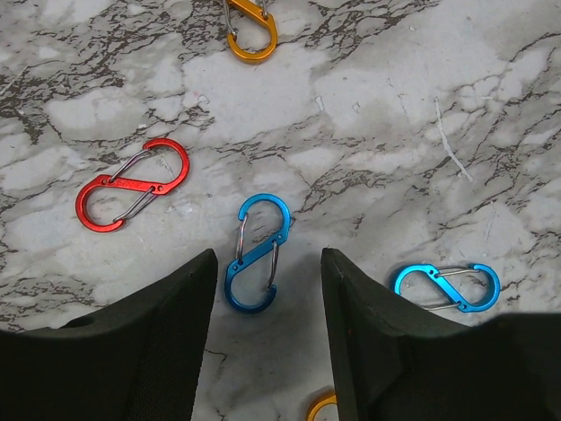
Q: From this vantage point, how far off is the dark blue clip at (257,257)?
[A] 6.0 in
[B] 2.1 in
[C] 3.6 in
A: A
Q: The light blue clip at (446,287) is how far from the camera?
[A] 13.4 in
[B] 29.3 in
[C] 64.0 in
[D] 6.2 in
A: D
Q: Say how far the orange clip at (249,30) is from the red clip at (133,183).
[A] 3.4 in
[B] 5.4 in
A: A
Q: What's the range from the camera to the red clip at (133,183)?
[A] 5.7 in
[B] 2.9 in
A: A
Q: Guess how far the orange clip at (249,30) is from the lens.
[A] 47.5 in
[B] 12.3 in
[C] 24.2 in
[D] 6.2 in
A: D
